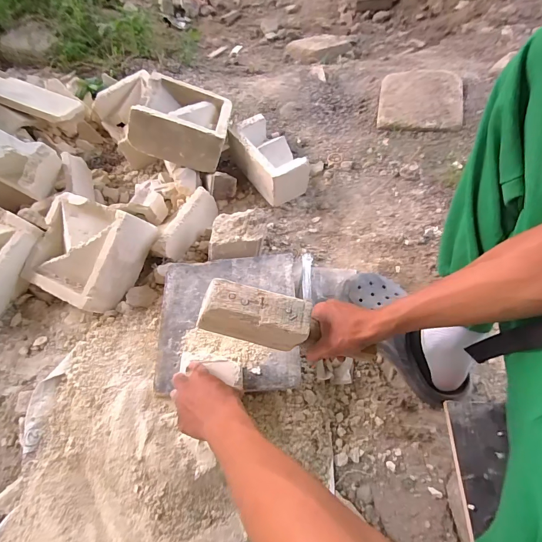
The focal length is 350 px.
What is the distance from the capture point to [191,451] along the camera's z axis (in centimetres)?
51.7

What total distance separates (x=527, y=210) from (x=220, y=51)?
147.5 cm

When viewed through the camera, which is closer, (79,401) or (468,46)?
(79,401)

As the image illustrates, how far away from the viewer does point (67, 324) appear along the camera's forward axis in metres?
0.684

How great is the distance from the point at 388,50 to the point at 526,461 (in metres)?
1.542

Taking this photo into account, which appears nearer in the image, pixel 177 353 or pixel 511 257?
pixel 511 257

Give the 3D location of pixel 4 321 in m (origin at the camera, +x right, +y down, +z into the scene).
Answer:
(-0.541, 0.103, 0.706)

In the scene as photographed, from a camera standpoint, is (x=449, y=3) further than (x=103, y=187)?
Yes

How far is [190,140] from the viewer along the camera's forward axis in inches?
29.29

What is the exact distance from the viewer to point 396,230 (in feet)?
2.471

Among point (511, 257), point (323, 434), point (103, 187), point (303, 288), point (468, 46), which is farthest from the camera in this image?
point (468, 46)

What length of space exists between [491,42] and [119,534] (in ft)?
5.010

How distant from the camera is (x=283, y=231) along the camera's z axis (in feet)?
2.581

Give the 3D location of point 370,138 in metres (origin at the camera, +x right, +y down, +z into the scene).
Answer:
(0.252, -0.335, 0.879)

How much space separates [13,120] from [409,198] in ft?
3.148

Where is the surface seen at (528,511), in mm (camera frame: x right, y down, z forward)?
(202, 189, 272)

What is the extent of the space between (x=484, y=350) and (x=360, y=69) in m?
0.974

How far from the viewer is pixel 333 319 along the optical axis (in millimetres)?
477

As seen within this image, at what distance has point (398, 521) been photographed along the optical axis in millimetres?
516

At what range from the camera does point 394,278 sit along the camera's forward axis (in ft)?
2.300

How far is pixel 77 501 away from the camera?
1.680 ft

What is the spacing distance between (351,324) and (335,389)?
20.1 cm

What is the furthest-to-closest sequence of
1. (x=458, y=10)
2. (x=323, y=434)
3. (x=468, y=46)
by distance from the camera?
(x=458, y=10)
(x=468, y=46)
(x=323, y=434)
